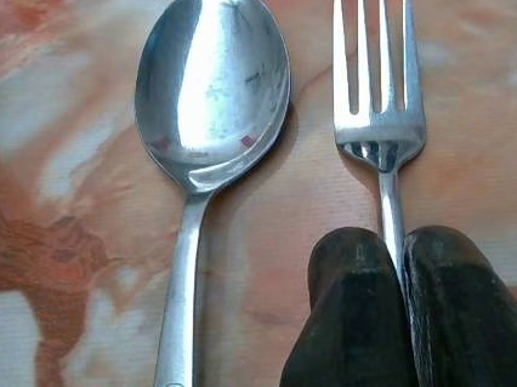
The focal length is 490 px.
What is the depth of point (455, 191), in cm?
12.1
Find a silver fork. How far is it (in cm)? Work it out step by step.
Pixel: (387, 137)
Edge pixels: (335, 135), (425, 133)
Size in pixels = √((425 - 335)² + (135 - 133)²) = 90 px
Real size ≈ 2.3 cm
Distance from the camera = focal length × real size / size in pixels = 490 × 2.3 / 90 = 12.5 cm
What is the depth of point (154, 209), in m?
0.13
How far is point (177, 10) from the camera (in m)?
0.13
